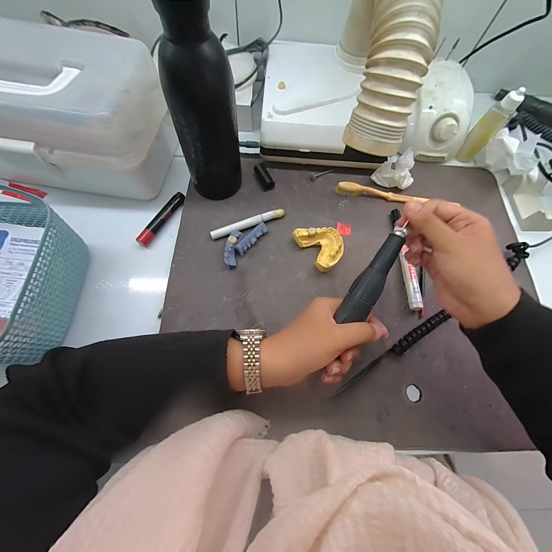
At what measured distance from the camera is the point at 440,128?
367 millimetres

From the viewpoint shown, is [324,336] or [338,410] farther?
[338,410]

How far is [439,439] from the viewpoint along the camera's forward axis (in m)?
0.273

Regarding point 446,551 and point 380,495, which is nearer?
point 446,551

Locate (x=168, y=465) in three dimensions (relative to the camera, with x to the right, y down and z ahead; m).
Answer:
(-0.068, 0.119, 0.160)

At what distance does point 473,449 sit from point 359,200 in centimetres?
32.9

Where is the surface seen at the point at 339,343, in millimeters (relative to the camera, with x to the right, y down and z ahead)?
(56, 60, 225)

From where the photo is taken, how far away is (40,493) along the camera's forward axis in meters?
0.172

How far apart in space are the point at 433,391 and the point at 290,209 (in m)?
0.290

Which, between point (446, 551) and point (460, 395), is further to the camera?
point (460, 395)

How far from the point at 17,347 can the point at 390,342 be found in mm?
379

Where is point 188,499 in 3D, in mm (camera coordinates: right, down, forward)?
(-46, 119, 135)

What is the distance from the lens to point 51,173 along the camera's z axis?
0.319 meters

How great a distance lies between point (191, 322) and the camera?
30.4cm

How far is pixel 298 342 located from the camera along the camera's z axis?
0.227 m

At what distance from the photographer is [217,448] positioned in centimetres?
17.4

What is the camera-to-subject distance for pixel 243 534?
0.141 meters

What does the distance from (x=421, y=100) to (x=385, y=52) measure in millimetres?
198

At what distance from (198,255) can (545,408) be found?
14.45 inches

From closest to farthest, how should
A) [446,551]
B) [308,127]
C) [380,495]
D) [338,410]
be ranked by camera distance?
[446,551]
[380,495]
[338,410]
[308,127]

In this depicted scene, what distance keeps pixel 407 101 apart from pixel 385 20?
67 mm

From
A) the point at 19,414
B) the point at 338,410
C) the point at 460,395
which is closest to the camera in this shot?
the point at 19,414

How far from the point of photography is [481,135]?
0.386 m
